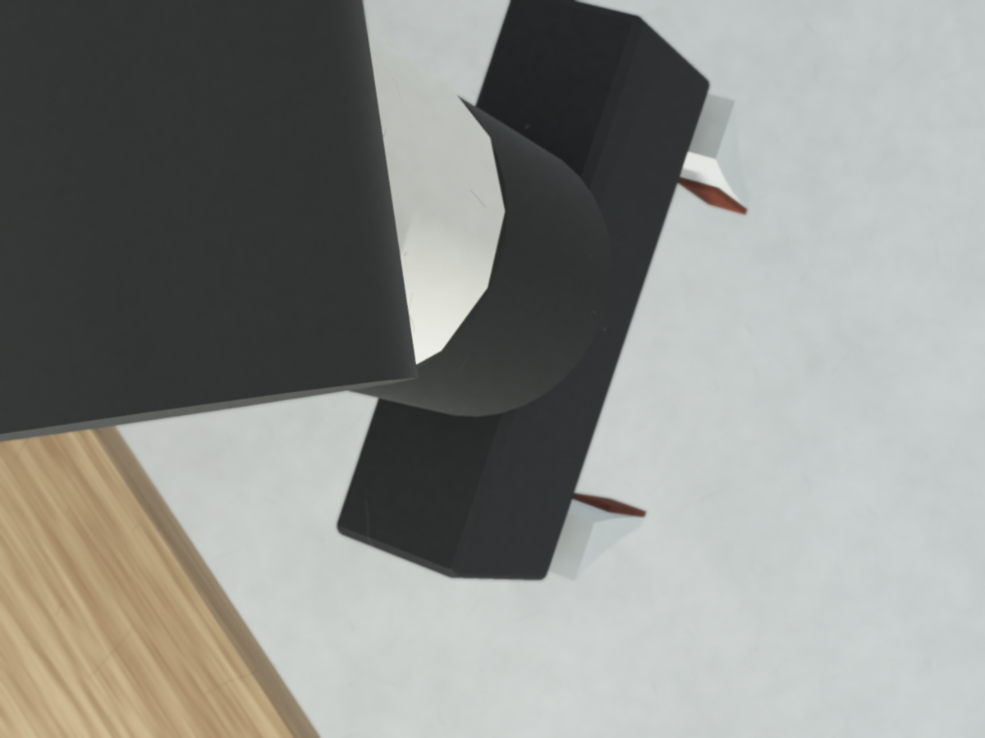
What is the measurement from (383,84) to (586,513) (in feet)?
0.580

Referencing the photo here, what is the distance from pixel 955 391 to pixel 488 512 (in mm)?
1102

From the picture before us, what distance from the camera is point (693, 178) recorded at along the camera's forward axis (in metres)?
0.437

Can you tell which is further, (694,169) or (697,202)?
(697,202)

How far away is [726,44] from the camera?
55.01 inches

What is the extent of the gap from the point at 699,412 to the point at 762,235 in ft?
0.469

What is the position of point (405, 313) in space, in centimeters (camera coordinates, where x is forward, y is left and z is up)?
(23.2, 1.1, 0.7)

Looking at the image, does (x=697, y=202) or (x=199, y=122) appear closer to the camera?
(x=199, y=122)

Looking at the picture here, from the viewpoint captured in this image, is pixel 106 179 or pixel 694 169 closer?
pixel 106 179

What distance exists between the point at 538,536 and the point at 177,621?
8.43 inches

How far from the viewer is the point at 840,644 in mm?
1391

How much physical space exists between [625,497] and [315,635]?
0.257 m

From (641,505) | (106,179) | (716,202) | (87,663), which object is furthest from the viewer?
(641,505)

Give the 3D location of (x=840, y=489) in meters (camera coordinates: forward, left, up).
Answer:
(1.393, -0.265, -0.092)

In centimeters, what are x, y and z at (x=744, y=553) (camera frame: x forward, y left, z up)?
(139.2, -19.2, -14.0)

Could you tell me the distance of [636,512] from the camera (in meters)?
0.456

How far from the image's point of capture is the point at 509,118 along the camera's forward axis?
35.2 centimetres

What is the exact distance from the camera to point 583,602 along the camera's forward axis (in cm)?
139.1

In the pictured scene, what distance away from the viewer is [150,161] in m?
0.201

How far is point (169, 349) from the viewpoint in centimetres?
20.0

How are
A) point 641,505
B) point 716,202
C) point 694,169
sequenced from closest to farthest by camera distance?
point 694,169
point 716,202
point 641,505

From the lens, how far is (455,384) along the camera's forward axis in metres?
0.311

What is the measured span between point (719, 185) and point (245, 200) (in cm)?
24.4
